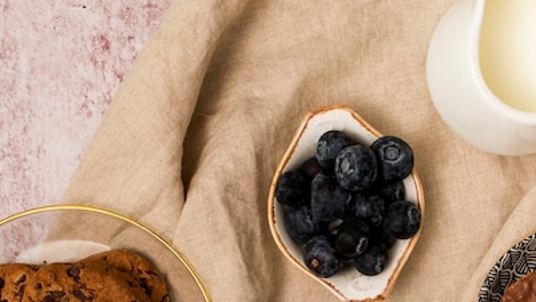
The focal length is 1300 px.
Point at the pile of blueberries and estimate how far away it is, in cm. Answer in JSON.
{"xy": [349, 203], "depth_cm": 56.7}
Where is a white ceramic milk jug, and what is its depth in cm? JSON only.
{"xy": [520, 74], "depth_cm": 55.7}
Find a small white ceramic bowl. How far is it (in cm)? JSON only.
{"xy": [293, 250], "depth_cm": 58.1}
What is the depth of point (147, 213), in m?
0.594
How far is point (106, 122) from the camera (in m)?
0.596
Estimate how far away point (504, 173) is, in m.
0.604
